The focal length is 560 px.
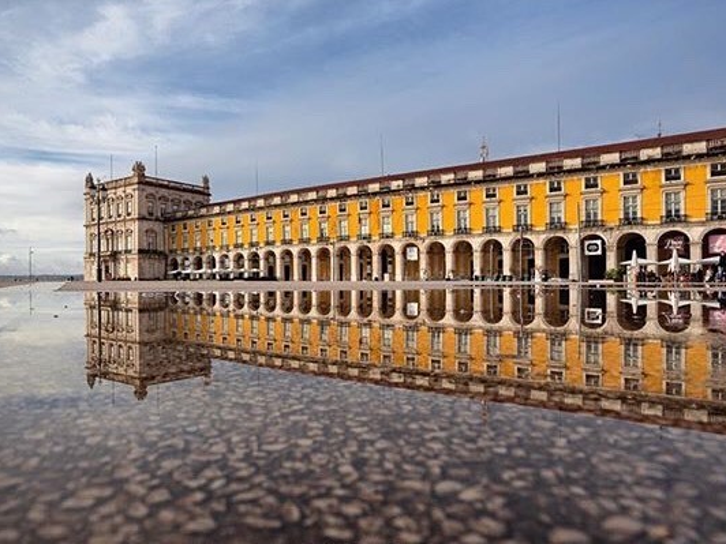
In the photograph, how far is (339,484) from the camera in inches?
108

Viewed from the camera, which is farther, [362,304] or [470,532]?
[362,304]

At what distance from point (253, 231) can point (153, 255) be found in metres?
17.4

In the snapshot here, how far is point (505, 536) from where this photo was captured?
2244 mm

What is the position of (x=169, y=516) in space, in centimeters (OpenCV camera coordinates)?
(-83, 105, 233)

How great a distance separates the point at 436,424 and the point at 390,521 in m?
1.52

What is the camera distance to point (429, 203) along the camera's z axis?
47.5 metres

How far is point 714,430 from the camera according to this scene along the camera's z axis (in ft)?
12.5

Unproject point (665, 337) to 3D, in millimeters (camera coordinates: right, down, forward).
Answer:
(4379, 956, 8572)

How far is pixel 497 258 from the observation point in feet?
152

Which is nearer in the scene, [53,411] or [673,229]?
[53,411]

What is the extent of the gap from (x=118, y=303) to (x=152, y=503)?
1663 centimetres

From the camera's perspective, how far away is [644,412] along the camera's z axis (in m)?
4.25

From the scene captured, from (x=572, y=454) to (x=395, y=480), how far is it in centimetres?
111

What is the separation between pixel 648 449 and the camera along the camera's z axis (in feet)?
11.2

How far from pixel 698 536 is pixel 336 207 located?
2007 inches

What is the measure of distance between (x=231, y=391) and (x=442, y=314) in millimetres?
9300

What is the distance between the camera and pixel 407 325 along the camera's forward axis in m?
10.8

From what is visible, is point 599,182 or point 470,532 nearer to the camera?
point 470,532

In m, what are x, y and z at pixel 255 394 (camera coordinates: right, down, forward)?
(-0.92, 1.05, 4.68)

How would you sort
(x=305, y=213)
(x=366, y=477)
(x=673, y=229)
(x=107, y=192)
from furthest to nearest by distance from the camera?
(x=107, y=192) → (x=305, y=213) → (x=673, y=229) → (x=366, y=477)

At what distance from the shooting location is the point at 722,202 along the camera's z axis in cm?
3697

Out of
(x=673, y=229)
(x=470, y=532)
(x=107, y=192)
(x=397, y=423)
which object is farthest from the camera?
(x=107, y=192)
